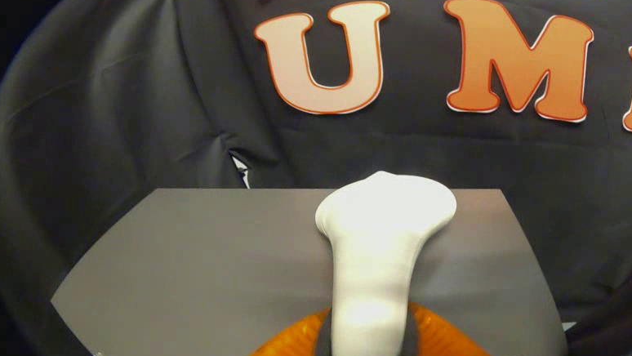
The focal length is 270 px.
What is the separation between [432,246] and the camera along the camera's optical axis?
0.641 ft

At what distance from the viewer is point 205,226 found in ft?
0.924

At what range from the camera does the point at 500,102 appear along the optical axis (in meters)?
0.441

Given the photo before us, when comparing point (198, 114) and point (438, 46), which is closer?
point (438, 46)

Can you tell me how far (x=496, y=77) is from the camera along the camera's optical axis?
424 mm

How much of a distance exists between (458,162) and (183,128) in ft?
2.550

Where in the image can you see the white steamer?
(376, 265)

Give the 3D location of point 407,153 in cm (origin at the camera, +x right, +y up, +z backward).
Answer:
(21.3, 7.1, -60.7)

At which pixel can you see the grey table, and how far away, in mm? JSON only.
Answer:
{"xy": [188, 265], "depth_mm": 224}

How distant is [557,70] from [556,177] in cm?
29.3

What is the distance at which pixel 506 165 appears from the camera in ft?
1.628

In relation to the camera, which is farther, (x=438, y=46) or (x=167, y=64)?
(x=167, y=64)

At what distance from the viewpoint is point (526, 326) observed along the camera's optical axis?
107 millimetres

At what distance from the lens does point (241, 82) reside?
2.427ft

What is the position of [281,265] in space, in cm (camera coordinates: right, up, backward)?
(-3.1, -8.2, -21.0)

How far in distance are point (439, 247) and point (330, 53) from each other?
1.853 ft

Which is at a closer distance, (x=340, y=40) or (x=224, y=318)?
(x=224, y=318)

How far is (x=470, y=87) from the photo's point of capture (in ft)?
1.510

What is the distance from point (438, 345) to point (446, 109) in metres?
0.550
